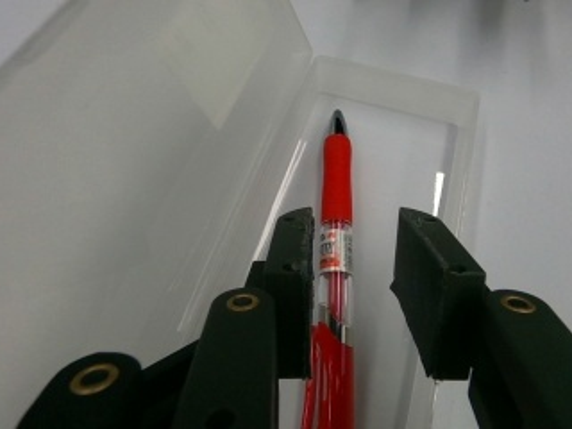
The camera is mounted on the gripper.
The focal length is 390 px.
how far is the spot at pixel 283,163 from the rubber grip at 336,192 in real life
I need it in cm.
It's about 3.2 centimeters.
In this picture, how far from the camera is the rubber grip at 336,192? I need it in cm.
Depth: 14.6 centimeters.
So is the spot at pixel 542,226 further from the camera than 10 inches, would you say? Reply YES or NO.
NO.
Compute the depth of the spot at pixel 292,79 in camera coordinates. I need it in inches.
It's roughly 7.0 inches from the lens.
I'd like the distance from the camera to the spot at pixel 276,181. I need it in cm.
I'd estimate 16.3 centimeters.
